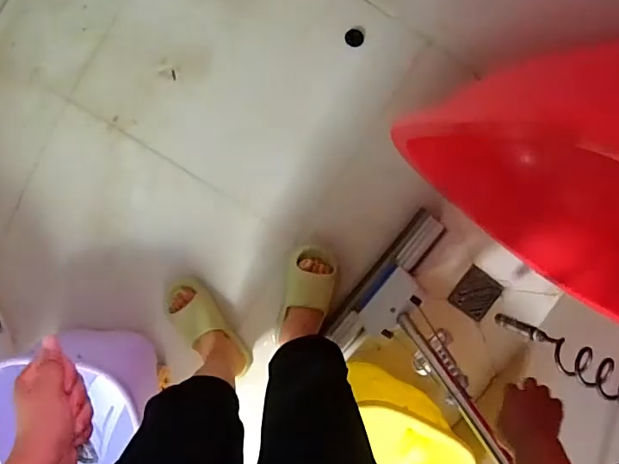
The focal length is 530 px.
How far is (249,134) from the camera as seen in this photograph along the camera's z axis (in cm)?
108.0

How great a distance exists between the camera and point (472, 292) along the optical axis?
1.158 meters

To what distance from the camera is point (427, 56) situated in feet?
3.548

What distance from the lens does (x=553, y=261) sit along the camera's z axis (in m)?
0.958

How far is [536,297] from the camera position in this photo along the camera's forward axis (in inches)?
44.49

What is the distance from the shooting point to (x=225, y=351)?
1060mm

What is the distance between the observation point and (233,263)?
111.8 centimetres

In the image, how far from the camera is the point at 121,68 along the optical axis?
1.041m
